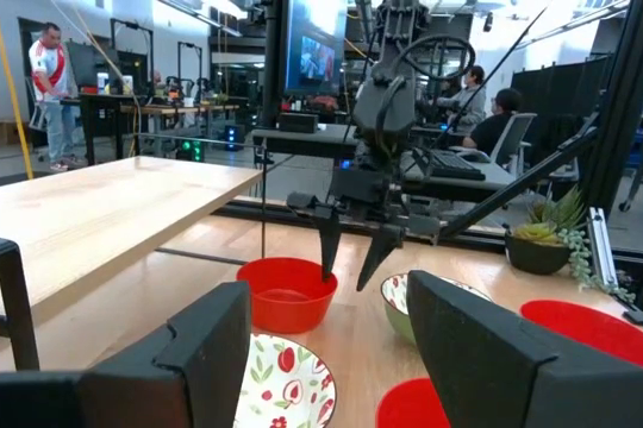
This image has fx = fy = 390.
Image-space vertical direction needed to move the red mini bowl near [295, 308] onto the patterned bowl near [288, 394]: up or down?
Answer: Down.
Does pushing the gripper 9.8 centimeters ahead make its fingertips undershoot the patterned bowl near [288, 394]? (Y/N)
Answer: Y.
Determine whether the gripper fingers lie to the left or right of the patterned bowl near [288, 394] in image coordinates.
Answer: Right.
